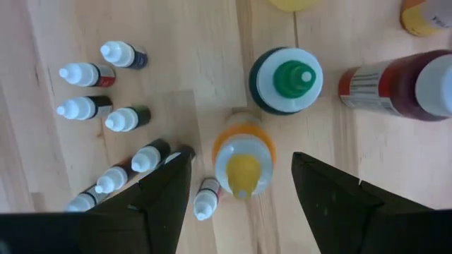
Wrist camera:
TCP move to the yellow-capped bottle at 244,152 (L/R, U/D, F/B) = 2mm to the left, 9mm up, 5mm back
